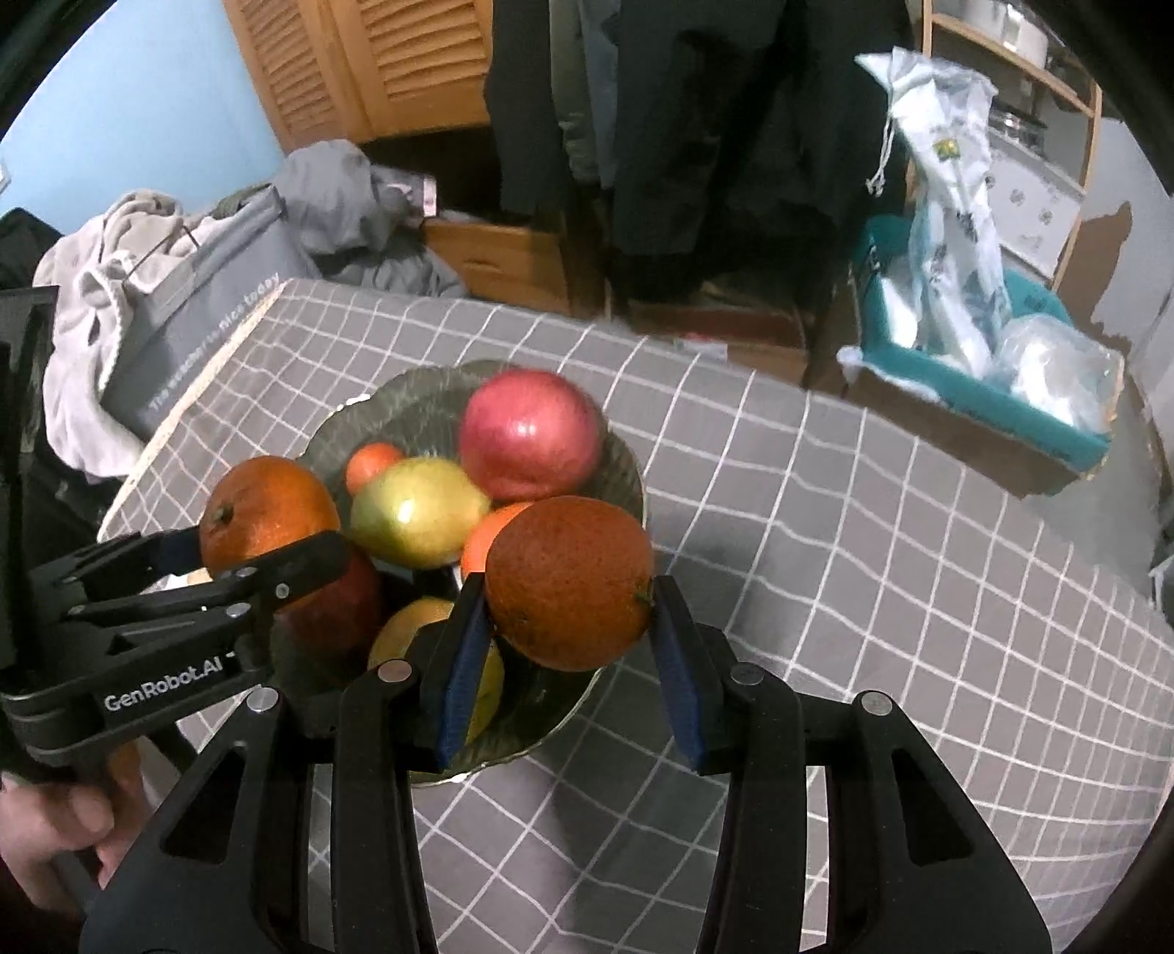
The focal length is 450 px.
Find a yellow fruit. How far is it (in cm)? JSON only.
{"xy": [413, 518], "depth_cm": 21.5}
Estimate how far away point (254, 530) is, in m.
0.127
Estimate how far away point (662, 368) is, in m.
0.284
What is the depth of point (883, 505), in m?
0.215
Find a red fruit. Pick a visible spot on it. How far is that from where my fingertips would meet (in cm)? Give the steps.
Where the fingertips would meet: pixel (571, 599), depth: about 12.9 cm
Red fruit: pixel (532, 432), depth: about 19.9 cm
Ahead = object depth - fingertip depth = 19.9 - 12.9 = 7.0 cm
Right of the fingertips: about -1.7 cm
Down from the fingertips: about -5.5 cm
Distance = sqrt(ahead^2 + right^2 + down^2) = sqrt(7.0^2 + (-1.7)^2 + (-5.5)^2) = 9.1 cm
